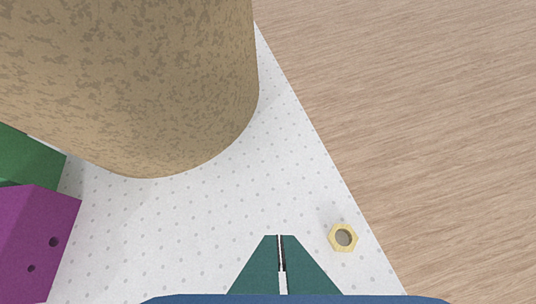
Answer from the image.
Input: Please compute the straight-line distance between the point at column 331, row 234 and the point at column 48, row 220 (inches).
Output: 7.4 inches
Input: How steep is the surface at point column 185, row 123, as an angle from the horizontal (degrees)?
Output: 87 deg
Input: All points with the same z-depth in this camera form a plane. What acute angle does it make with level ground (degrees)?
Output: 29 deg
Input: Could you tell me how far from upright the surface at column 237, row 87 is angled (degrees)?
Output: 3 deg
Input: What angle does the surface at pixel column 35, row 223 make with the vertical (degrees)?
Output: 0 deg
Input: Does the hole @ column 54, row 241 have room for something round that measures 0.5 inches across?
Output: no
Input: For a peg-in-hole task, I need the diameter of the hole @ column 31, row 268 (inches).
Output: 0.2 inches
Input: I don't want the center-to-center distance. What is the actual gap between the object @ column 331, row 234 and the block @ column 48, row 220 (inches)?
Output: 7.2 inches
